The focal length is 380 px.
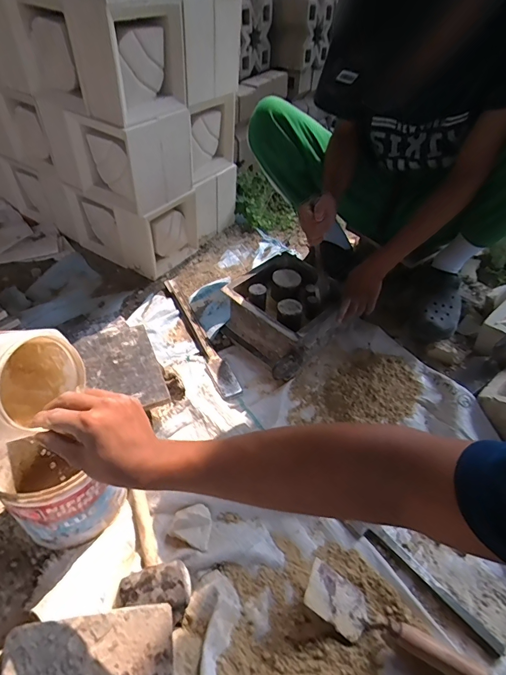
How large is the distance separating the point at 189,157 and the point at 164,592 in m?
0.957

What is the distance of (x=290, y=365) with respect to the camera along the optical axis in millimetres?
882

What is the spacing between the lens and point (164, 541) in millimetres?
649

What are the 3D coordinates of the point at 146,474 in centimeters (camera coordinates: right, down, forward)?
(-10.6, 13.6, 38.2)

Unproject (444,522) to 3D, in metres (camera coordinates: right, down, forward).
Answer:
(0.137, 0.132, 0.274)

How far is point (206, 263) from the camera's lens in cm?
118.2

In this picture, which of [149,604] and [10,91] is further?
[10,91]

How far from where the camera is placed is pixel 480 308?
3.465 feet

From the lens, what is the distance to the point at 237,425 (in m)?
0.794

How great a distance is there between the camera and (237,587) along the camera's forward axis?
61.9cm

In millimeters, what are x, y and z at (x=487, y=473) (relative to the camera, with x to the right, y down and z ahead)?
(157, 91, 256)

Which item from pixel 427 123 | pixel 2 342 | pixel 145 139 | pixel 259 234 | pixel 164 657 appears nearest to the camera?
pixel 2 342

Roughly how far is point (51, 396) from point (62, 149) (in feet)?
2.515

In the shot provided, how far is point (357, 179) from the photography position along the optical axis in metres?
0.976

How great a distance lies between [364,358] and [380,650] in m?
0.588

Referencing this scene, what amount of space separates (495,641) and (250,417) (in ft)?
1.729

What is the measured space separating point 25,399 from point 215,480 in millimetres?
274

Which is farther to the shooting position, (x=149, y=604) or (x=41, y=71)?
(x=41, y=71)

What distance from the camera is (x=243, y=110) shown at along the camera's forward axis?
1168mm

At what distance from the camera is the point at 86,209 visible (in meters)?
1.084

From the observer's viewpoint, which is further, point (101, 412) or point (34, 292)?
point (34, 292)

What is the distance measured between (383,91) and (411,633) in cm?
92.6

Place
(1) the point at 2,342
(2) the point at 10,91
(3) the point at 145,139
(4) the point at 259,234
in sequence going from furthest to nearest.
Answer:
(4) the point at 259,234 → (2) the point at 10,91 → (3) the point at 145,139 → (1) the point at 2,342
